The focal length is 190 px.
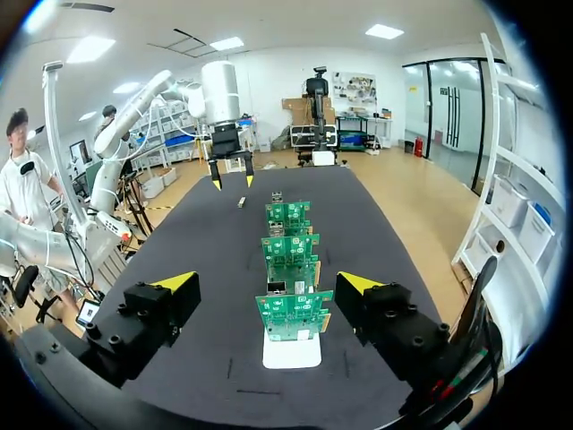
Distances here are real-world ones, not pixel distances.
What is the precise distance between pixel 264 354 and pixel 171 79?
0.808 meters

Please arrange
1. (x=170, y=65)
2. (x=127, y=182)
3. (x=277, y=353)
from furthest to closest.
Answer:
(x=170, y=65), (x=127, y=182), (x=277, y=353)

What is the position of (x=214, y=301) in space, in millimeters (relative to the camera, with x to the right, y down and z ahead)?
(-107, 164, 296)

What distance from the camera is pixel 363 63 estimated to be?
9.687ft

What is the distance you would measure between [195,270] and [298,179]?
19.39 inches

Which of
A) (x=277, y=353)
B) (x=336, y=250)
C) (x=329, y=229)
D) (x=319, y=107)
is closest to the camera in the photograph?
(x=277, y=353)

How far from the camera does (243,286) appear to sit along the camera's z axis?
32.3 cm

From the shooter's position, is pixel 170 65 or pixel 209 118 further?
pixel 170 65

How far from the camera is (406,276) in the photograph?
280mm

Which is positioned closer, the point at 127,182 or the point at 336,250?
the point at 336,250

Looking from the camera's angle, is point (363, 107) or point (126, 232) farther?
point (363, 107)

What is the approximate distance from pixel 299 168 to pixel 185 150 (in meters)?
4.265

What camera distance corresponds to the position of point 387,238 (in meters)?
0.377

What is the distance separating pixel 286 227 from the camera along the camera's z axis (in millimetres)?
290

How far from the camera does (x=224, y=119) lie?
0.443 meters

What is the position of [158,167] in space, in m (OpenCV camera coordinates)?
(-2.933, -1.070, 4.059)

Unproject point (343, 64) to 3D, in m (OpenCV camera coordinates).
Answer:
(1.506, -3.204, 3.050)

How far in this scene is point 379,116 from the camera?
352.2cm

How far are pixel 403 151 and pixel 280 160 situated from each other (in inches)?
114.78

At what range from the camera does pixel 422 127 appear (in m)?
3.030

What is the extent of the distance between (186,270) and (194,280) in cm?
32.1

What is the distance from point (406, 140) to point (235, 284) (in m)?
5.173

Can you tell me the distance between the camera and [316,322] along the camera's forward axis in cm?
16.6
